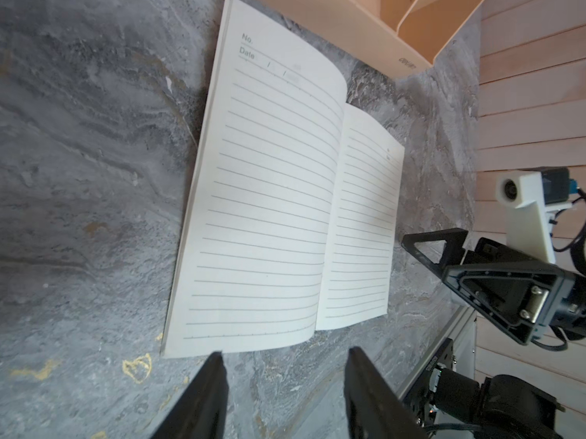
how far is the lined notebook seen at (284, 260) away from the gripper tips
[a] 6.0cm
[b] 11.2cm
[b] 11.2cm
